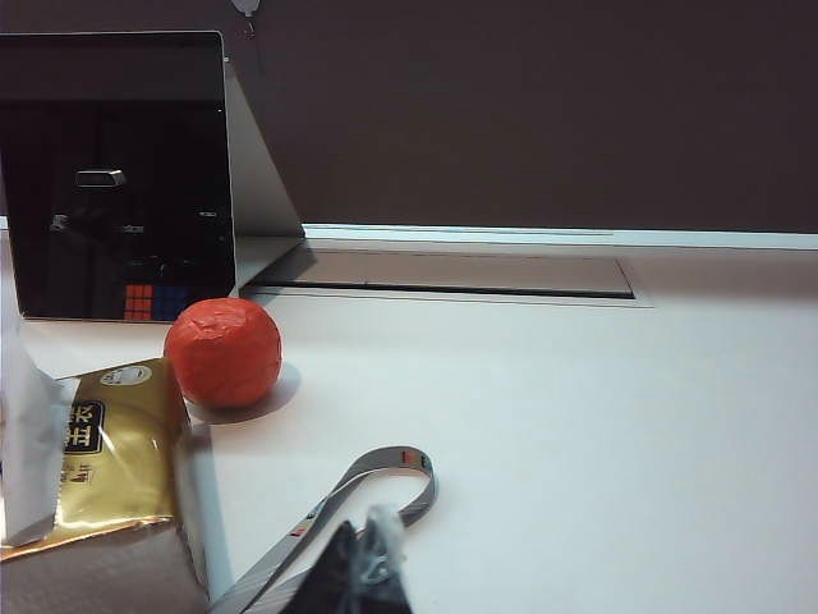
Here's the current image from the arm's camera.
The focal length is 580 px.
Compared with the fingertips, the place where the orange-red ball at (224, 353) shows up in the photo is higher.
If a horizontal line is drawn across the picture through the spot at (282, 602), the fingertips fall above it.
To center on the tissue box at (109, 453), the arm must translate left.
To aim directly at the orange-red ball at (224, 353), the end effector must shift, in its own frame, down.
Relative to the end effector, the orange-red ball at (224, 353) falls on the left.
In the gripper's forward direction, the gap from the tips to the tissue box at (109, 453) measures 5 inches.
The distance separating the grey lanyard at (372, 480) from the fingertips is 10 inches.
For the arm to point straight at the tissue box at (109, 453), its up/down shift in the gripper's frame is 4 inches down.
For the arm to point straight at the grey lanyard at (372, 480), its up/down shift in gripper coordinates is 7 inches down.
